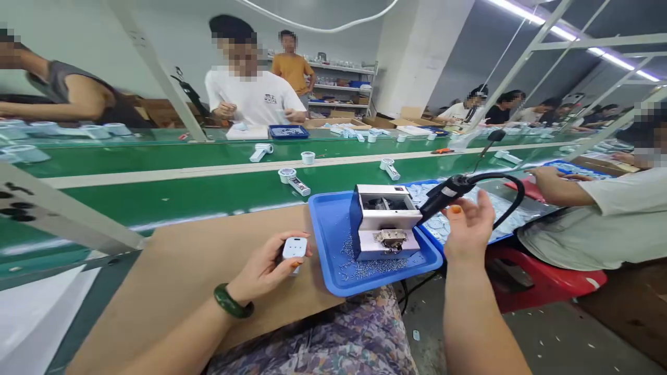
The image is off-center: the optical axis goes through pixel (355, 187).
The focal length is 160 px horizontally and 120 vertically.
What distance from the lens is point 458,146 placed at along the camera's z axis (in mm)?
1115

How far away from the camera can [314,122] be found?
1566mm

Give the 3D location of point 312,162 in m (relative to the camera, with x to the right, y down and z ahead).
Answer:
(-0.193, -0.146, 0.740)

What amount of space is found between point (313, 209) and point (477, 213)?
37.3 cm

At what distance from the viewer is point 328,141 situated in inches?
42.99

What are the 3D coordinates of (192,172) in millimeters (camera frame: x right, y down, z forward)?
(-604, -75, 607)

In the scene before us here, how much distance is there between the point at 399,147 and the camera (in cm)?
127.1

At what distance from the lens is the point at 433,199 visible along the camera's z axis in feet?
1.002

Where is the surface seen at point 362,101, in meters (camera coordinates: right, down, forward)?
(0.149, -2.458, 3.579)

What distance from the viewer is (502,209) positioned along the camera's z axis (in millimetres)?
549

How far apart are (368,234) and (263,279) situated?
0.198 meters

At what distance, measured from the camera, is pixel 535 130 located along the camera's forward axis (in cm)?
229.0

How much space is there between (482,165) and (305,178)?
4.199ft

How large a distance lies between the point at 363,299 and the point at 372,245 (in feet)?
0.806

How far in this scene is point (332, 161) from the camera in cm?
77.5

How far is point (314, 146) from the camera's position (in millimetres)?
1069

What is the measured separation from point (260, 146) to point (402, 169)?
13.709ft

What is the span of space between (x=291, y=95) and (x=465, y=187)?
4.783 feet
